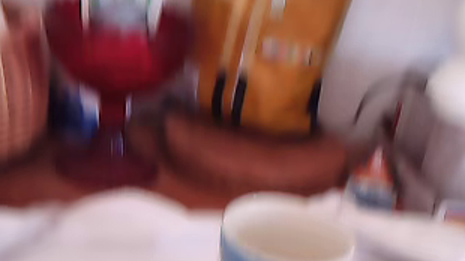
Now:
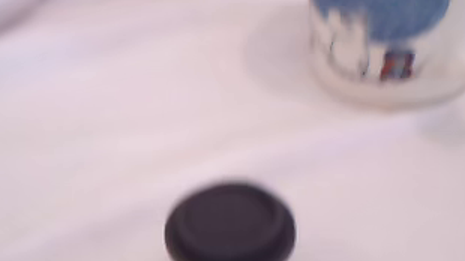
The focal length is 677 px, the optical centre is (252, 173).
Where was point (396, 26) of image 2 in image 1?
out of view
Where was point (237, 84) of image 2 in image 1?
out of view
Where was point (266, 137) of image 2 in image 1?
out of view
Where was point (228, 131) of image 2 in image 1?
out of view
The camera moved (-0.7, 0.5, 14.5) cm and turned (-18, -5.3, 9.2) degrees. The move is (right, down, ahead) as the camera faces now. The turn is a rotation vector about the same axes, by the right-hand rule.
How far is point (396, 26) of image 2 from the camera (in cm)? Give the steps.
Same point in image 1: out of view, so can't triangulate
Depth by eye: about 24.5 cm
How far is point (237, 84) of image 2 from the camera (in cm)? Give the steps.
Same point in image 1: out of view, so can't triangulate
Depth by eye: about 28.3 cm
